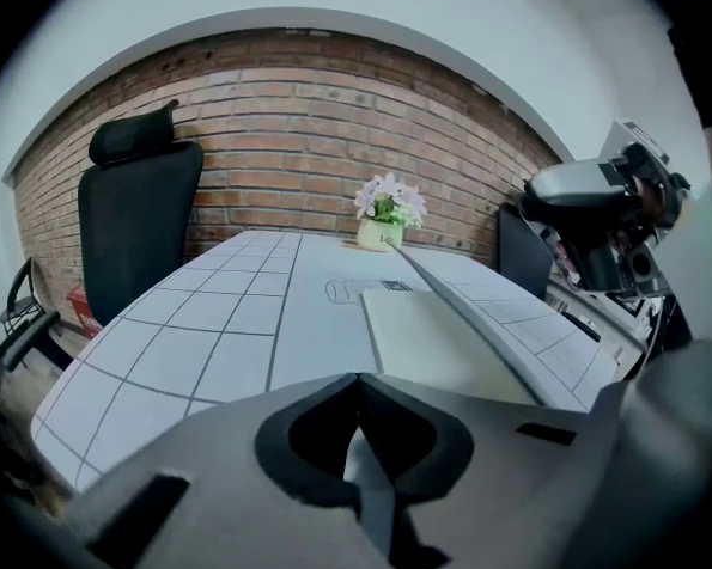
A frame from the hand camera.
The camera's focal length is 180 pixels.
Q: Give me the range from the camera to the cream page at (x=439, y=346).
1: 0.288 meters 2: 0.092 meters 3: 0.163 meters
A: 3: 0.163 meters
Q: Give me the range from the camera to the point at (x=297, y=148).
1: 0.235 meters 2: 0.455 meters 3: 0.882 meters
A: 2: 0.455 meters
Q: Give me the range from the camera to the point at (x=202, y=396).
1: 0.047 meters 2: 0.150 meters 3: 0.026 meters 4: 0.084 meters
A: 4: 0.084 meters
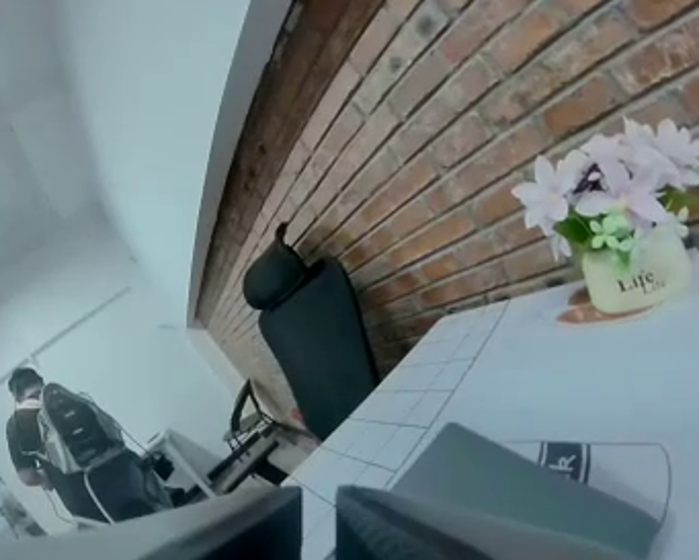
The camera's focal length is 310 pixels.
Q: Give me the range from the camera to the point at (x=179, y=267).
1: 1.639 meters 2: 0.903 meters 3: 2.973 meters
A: 1: 1.639 meters
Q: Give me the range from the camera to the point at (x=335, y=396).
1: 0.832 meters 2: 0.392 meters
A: 1: 0.832 meters
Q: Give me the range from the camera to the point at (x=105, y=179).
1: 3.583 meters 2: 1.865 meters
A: 2: 1.865 meters
